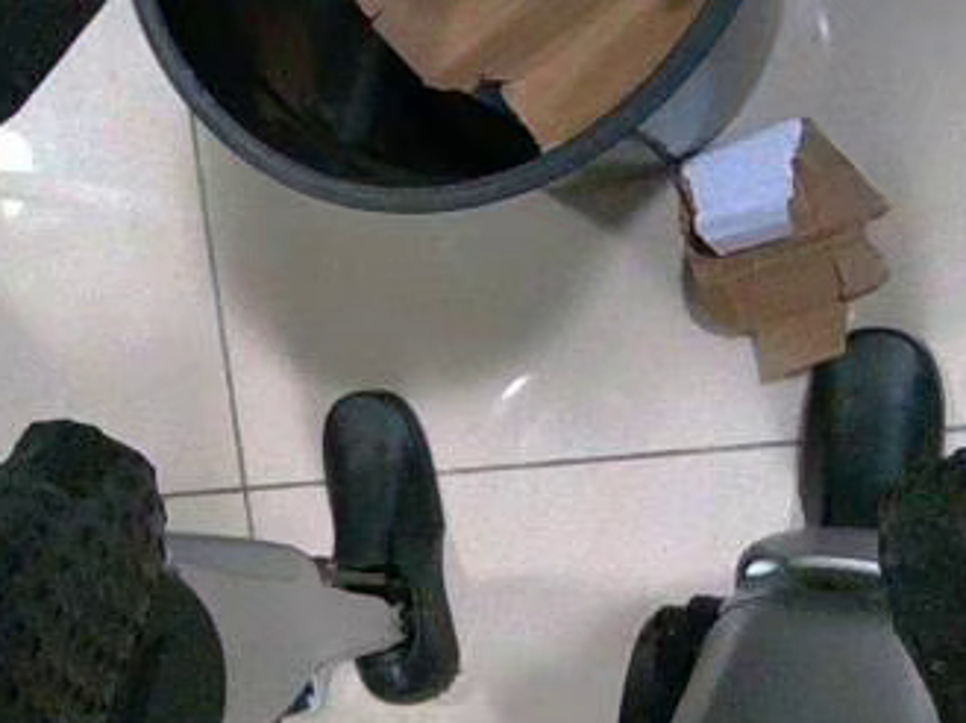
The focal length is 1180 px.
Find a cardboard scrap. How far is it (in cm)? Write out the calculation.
Location: (788, 295)
Endpoints: (703, 306), (886, 201)
Apparent span = √((886 - 703)² + (306 - 201)²) = 211 px
Actual span ≈ 10.4 cm
Distance = focal length × actual span / apparent span = 1180 × 10.4 / 211 = 58.2 cm
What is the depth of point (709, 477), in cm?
64.5
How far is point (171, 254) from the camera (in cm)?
75.5
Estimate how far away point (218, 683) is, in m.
0.44
